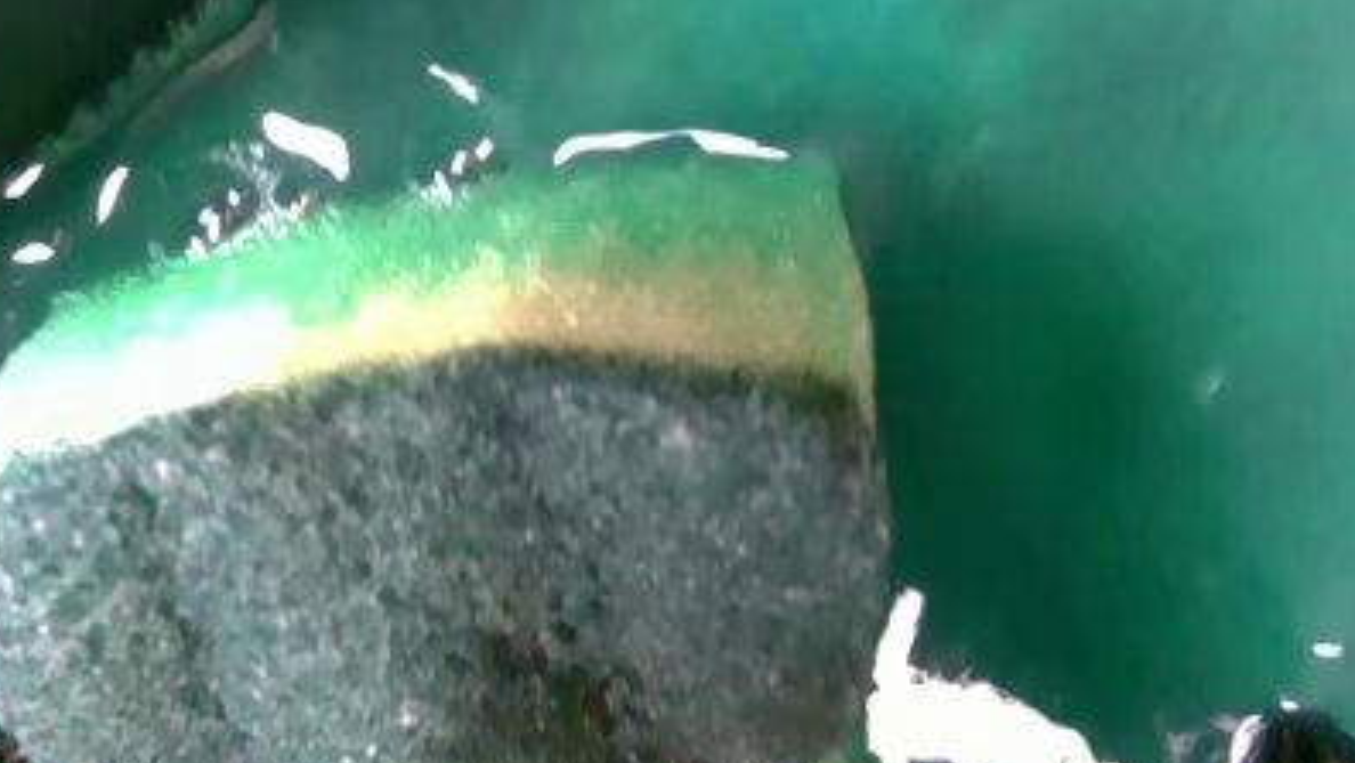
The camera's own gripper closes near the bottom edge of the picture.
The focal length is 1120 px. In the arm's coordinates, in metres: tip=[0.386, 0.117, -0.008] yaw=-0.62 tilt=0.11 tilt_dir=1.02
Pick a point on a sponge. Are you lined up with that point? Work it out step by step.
Sponge: pixel (398, 521)
Where the gripper would land: (651, 749)
Error right in the picture ≈ -0.013 m
Error up in the picture ≈ 0.036 m
Picture right, in the arm's axes = (cos(yaw), sin(yaw)) = (cos(-0.62), sin(-0.62)) = (0.814, -0.581)
Picture up, in the arm's axes = (-sin(yaw), cos(yaw)) = (0.581, 0.814)
Move = error right · picture right + error up · picture up = -0.013 · (0.814, -0.581) + 0.036 · (0.581, 0.814) = (0.010, 0.037) m
New position = tip + move = (0.386, 0.117) + (0.010, 0.037) = (0.396, 0.154) m
Length of the move = √(0.010² + 0.037²) = 0.038 m
Lined up (within 0.02 m)? 0.038 ≥ 0.02, so no
